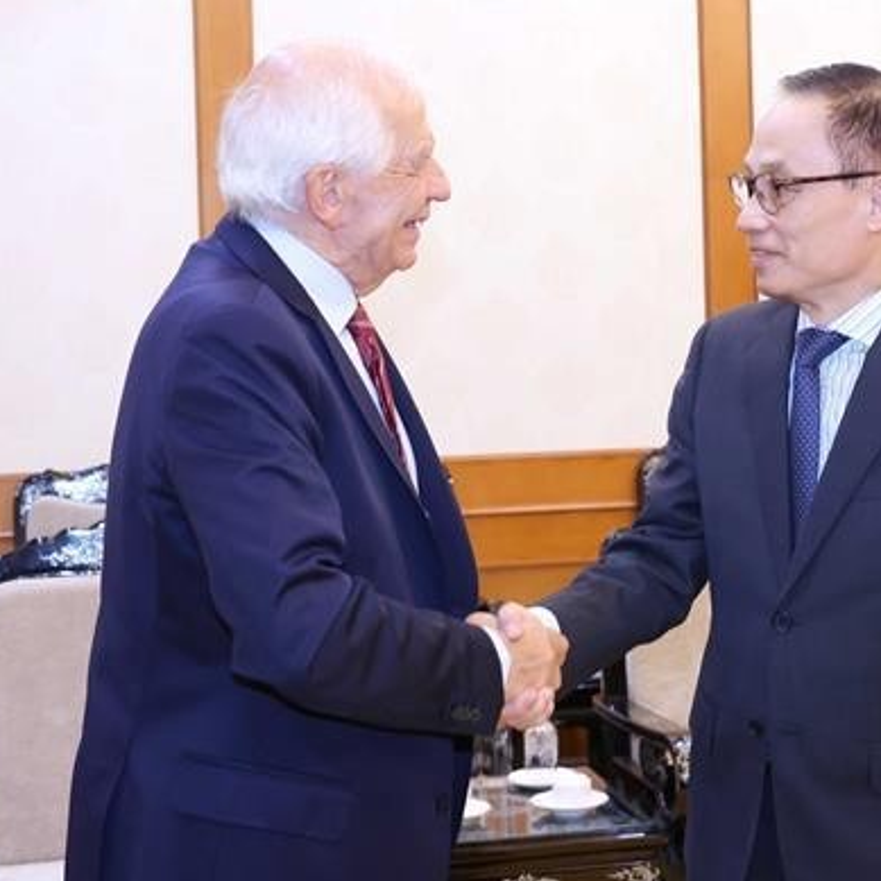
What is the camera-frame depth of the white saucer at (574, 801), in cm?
359.6
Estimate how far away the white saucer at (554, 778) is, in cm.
376.0
